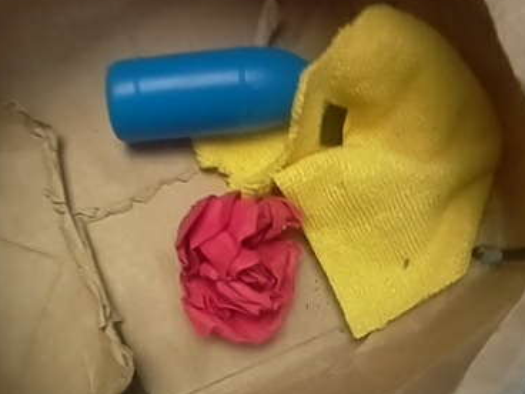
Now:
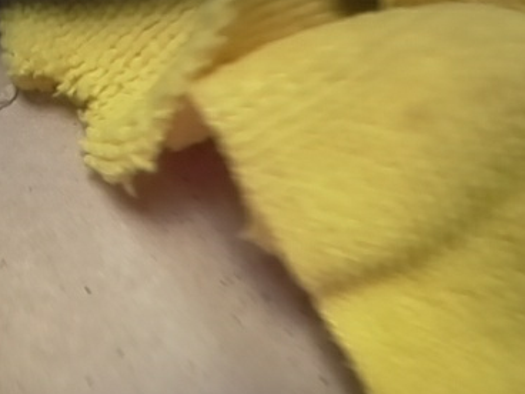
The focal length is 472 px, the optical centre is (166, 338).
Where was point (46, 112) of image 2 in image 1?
[211, 177]
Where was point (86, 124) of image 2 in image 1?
[228, 182]
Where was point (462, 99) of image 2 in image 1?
[354, 185]
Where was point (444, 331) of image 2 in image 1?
[356, 259]
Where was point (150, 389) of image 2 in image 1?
hidden
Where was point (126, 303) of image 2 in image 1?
hidden
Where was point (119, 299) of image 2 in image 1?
hidden
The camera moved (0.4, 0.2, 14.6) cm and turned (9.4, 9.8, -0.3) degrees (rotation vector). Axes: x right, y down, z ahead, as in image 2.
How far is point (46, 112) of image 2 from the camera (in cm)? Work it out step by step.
In image 1: (211, 177)
Lens distortion: small
Without the rotation = (211, 177) rotated by (-9.4, -9.8, 0.3) degrees = (130, 260)
Shift in y = 260 - 112 = 148 px
Pixels from centre = 260 - 338 = -78 px
Depth = (focal length * move down - pixels from centre * move ahead) / shift = (472 * 0.2 - (-78) * 14.6) / 148 = (94.4 - (-1138.8)) / 148 = 1233.2 / 148 = 8.3 cm
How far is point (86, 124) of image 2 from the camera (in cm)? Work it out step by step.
In image 1: (228, 182)
Lens distortion: small
Without the rotation = (228, 182) rotated by (-9.4, -9.8, 0.3) degrees = (146, 265)
Shift in y = 265 - 124 = 141 px
Pixels from centre = 265 - 338 = -73 px
Depth = (focal length * move down - pixels from centre * move ahead) / shift = (472 * 0.2 - (-73) * 14.6) / 141 = (94.4 - (-1065.8)) / 141 = 1160.2 / 141 = 8.2 cm
